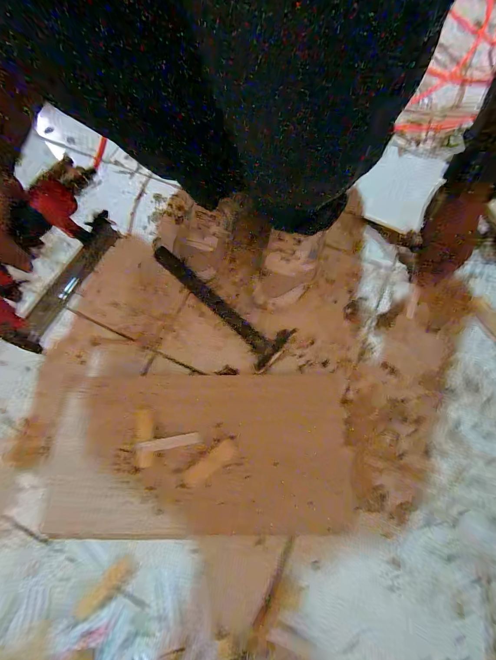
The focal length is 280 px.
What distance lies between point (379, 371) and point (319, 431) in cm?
13.3

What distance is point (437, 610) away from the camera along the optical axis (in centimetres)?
36.0

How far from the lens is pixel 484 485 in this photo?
38.9 centimetres

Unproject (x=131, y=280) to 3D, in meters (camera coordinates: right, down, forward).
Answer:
(-0.206, -0.088, 0.499)

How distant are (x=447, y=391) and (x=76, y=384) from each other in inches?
22.55

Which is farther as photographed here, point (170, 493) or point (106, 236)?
point (106, 236)

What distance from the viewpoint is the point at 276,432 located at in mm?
421

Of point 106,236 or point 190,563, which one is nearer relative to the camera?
point 190,563

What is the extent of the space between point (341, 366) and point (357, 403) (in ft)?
0.20

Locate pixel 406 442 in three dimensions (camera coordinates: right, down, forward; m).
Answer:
(0.233, 0.166, 0.415)

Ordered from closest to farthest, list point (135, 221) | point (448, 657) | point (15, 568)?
point (448, 657) < point (15, 568) < point (135, 221)

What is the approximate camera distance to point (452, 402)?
0.43m

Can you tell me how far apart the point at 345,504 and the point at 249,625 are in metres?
0.19

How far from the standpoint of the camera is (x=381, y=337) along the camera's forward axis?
457 mm

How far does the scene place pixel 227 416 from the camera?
0.42 metres

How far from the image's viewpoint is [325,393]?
1.437 ft

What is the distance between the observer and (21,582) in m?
0.38

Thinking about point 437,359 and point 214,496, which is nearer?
point 214,496

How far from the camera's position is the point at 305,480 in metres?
0.40

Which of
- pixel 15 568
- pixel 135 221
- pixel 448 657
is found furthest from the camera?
pixel 135 221

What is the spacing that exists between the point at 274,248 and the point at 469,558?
1.627ft

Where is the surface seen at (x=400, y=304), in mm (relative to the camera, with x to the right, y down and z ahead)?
(252, -43, 467)

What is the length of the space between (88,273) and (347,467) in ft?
1.53
